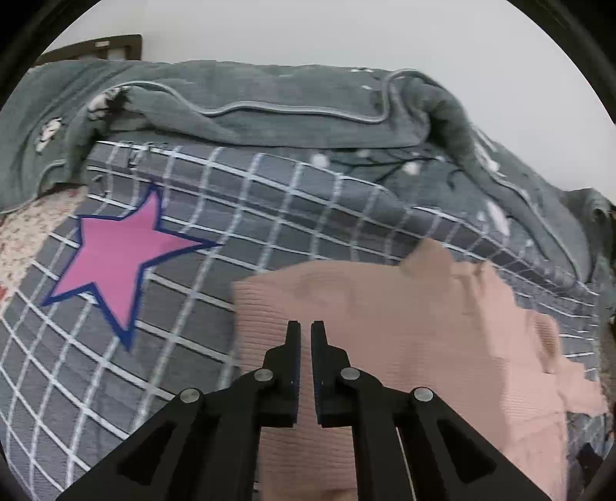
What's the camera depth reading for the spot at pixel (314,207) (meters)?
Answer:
Around 0.233 metres.
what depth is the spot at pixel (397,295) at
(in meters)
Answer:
Around 0.196 metres.
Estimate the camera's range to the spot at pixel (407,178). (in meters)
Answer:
Around 0.245 metres.
